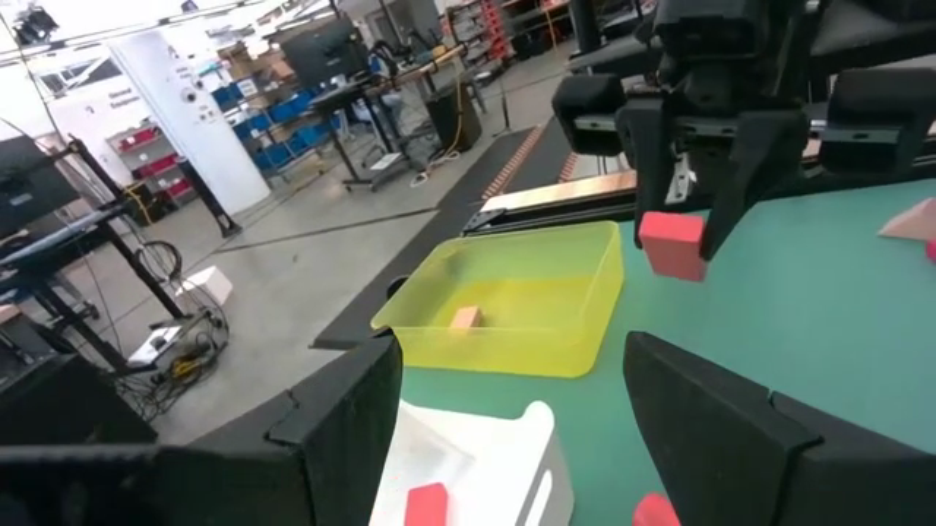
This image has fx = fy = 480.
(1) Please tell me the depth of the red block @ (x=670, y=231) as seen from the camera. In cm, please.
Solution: roughly 24.2 centimeters
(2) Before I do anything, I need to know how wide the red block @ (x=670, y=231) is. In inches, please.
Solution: roughly 1.0 inches
